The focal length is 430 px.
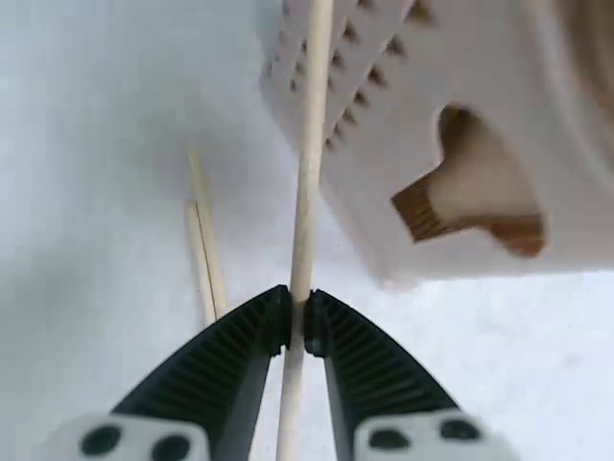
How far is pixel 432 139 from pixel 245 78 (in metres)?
0.144

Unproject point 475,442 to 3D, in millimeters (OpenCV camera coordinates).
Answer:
(29, 36, 73)

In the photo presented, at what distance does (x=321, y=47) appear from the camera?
0.385ft

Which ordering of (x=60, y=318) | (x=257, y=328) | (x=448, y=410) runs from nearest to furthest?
1. (x=448, y=410)
2. (x=257, y=328)
3. (x=60, y=318)

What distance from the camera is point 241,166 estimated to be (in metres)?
0.244

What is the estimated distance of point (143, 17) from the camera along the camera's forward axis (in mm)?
247

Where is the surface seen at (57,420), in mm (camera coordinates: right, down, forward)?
(-115, 92, 206)

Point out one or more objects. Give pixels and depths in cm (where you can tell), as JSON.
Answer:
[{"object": "single held chopstick", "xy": [309, 144], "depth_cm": 12.5}, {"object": "basket", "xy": [460, 126]}]

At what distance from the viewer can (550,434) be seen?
0.254 metres

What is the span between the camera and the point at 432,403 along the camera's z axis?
0.282 feet

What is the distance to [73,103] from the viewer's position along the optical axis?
0.231m

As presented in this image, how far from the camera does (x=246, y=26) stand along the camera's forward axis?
0.260 metres

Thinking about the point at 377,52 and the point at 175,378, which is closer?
the point at 175,378

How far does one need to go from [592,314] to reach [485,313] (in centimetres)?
7.4

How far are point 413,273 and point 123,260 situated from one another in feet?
0.488

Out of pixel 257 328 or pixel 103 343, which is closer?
pixel 257 328

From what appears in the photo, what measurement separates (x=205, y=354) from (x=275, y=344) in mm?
28

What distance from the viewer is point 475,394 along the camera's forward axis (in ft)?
0.815
